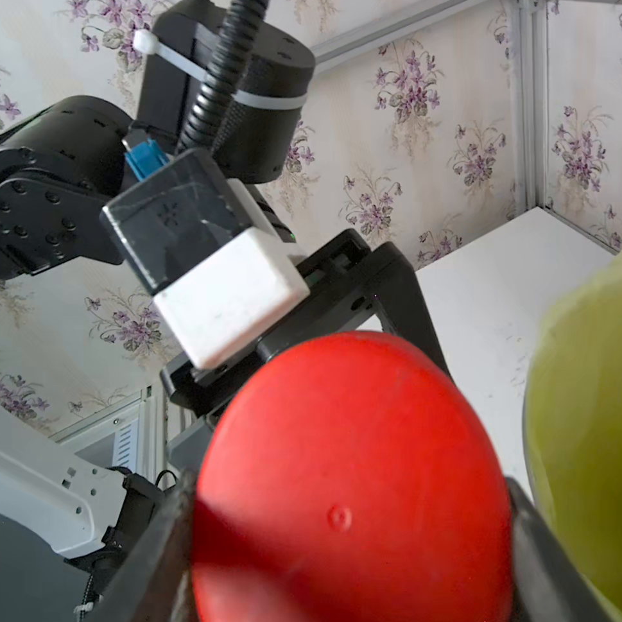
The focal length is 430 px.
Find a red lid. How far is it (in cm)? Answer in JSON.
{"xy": [352, 522], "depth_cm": 7.6}
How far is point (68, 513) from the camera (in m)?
0.394
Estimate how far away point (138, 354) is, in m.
0.739
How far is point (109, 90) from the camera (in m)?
0.550
